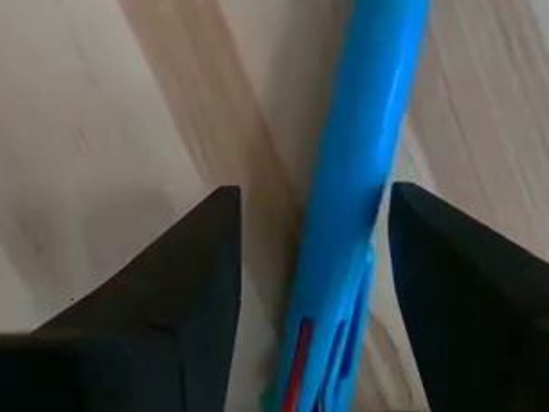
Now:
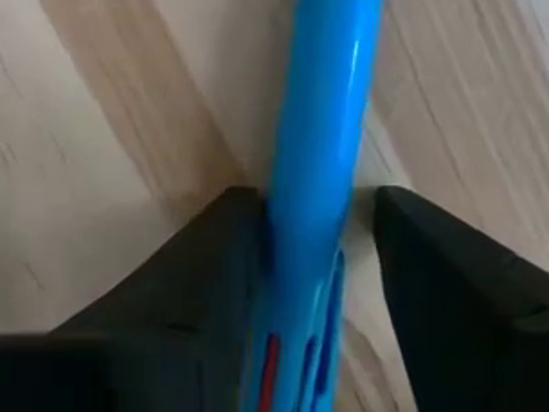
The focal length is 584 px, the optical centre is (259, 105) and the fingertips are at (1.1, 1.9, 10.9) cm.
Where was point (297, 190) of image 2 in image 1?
[333, 188]
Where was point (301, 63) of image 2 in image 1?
[352, 76]
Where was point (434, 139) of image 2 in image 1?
[461, 151]
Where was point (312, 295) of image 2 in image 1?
[343, 282]
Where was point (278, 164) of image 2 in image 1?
[318, 166]
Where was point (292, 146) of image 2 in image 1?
[339, 148]
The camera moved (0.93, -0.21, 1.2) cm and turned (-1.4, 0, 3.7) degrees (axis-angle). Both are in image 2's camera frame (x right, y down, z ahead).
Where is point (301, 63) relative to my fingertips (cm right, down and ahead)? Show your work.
Same point in image 1: (352, 76)
Lens distortion: small
Corrected for the turn = (352, 76) rotated by (1.4, 0, -3.7) degrees = (350, 56)
Shift in x = 350 - 301 = 49 px
Pixels from centre = 350 - 259 = 91 px
Depth = (focal length * move right - pixels from centre * move ahead) / shift = (584 * 0.93 - 91 * 1.2) / 49 = (543.12 - 109.2) / 49 = 433.92 / 49 = 8.9 cm
Right of the camera = (x - centre x) * depth / focal length = (301 - 259) * 8.9 / 584 = 0.6 cm
Down from the camera = (y - centre y) * depth / focal length = (63 - 105) * 8.9 / 584 = -0.6 cm
Offset = (right, down, depth) - fingertips = (0.6, -0.6, 8.9) - (1.1, 1.9, 10.9) = (-0.5, -2.5, -2.0) cm
Would closing now pinch that exact spot? no
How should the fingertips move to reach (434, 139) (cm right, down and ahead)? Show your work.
Same point in image 1: (461, 151)
Lens distortion: small
Corrected for the turn = (461, 151) rotated by (1.4, 0, -3.7) degrees = (463, 124)
Shift in x = 463 - 434 = 29 px
Pixels from centre = 463 - 259 = 204 px
Depth = (focal length * move right - pixels from centre * move ahead) / shift = (584 * 0.93 - 204 * 1.2) / 29 = (543.12 - 244.8) / 29 = 298.32 / 29 = 10.3 cm
Right of the camera = (x - centre x) * depth / focal length = (434 - 259) * 10.3 / 584 = 3.1 cm
Down from the camera = (y - centre y) * depth / focal length = (139 - 105) * 10.3 / 584 = 0.6 cm
Offset = (right, down, depth) - fingertips = (3.1, 0.6, 10.3) - (1.1, 1.9, 10.9) = (2.0, -1.3, -0.6) cm
Would closing now pinch that exact spot? maybe
